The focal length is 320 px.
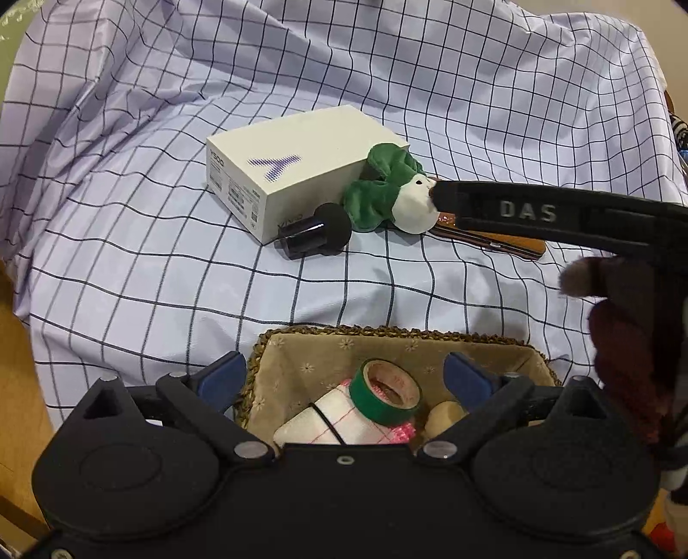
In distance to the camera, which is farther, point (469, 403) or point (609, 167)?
point (609, 167)

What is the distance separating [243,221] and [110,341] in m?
0.141

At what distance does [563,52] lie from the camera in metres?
0.335

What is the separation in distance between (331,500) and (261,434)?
5.51 inches

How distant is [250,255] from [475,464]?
0.715 ft

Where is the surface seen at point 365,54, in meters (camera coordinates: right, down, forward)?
(0.027, -0.340, 0.393)

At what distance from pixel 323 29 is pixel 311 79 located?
83 millimetres

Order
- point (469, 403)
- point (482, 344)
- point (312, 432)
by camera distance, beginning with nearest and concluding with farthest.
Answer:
point (469, 403) < point (312, 432) < point (482, 344)

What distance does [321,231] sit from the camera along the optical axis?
0.243 m

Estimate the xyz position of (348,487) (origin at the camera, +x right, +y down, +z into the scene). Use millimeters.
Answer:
(0, 38, 50)

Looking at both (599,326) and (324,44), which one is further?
(324,44)

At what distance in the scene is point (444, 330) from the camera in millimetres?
240

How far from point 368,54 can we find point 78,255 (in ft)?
1.486

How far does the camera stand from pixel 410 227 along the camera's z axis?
269 mm

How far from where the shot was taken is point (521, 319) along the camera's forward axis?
0.254 m

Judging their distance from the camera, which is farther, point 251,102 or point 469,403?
point 251,102

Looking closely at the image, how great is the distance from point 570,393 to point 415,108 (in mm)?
493

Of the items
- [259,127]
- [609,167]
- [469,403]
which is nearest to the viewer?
[469,403]

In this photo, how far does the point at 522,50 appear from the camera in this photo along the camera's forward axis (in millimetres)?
356

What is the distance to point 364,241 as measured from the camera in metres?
0.277

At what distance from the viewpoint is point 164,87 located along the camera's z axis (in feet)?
1.066

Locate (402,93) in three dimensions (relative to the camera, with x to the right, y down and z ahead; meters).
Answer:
(0.086, -0.297, 0.439)

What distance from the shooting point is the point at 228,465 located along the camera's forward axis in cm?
5.5
